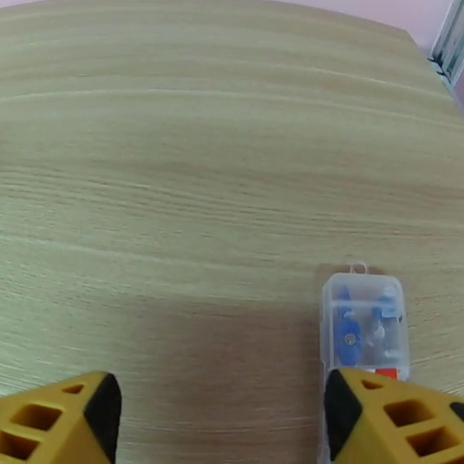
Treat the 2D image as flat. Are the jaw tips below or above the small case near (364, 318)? below
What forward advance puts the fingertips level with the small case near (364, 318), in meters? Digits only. 0.051
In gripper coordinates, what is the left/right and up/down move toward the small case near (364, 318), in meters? right by 0.063 and down by 0.026
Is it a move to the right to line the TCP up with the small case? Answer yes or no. yes
